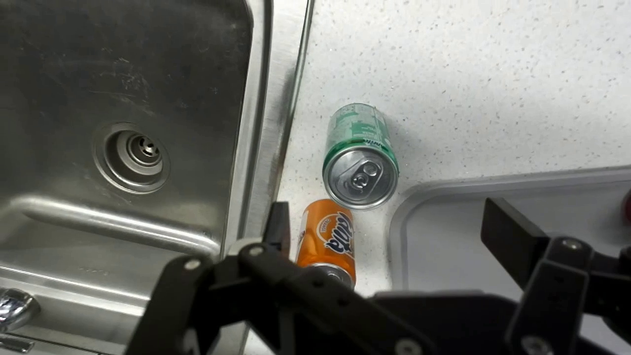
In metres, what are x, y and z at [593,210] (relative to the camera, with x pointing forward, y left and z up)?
(0.375, -0.287, -0.039)

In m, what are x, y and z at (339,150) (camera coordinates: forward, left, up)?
(0.258, -0.015, 0.016)

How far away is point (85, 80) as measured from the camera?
1.597 feet

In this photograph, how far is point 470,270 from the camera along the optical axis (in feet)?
1.389

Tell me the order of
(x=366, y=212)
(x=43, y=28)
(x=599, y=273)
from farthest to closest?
(x=43, y=28) > (x=366, y=212) > (x=599, y=273)

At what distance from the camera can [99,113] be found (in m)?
0.511

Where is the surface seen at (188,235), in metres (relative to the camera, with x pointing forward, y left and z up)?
(0.562, 0.203, -0.097)

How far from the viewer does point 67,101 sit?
50.4cm

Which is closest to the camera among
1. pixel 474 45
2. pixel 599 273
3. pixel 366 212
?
pixel 599 273

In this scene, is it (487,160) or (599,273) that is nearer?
(599,273)

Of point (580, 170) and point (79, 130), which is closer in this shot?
point (580, 170)

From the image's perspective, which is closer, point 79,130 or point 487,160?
point 487,160

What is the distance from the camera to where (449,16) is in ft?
0.996

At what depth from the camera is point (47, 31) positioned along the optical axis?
460 millimetres

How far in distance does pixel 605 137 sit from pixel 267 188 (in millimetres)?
335

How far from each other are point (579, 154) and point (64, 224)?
0.688m

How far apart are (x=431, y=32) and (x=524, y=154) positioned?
0.509ft

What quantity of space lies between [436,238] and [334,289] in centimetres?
34.5

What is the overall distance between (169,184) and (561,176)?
51.4 centimetres

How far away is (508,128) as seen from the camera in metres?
0.345

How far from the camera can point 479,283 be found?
0.432m

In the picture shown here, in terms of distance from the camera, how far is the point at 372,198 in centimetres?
27.0

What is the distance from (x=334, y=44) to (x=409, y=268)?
26.9cm
